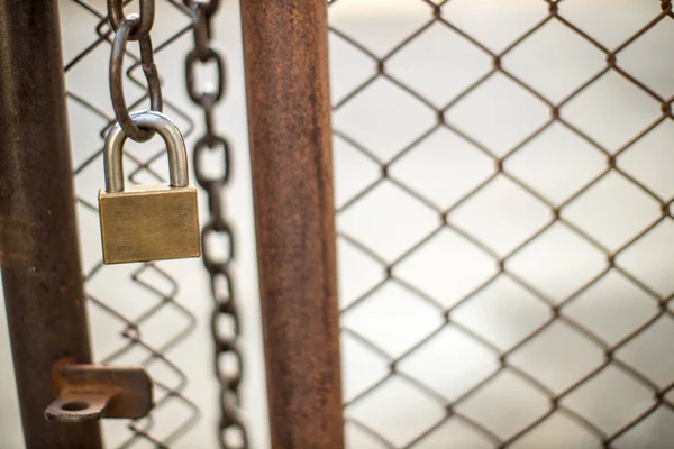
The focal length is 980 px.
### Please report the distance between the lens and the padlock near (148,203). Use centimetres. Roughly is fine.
49 centimetres

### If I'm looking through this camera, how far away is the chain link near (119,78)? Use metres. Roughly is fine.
0.44 metres

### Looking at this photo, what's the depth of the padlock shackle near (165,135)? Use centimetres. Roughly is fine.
47 centimetres

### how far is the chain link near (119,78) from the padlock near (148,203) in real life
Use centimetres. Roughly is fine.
7 centimetres

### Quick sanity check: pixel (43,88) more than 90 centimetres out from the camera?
nope

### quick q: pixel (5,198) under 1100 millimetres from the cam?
yep

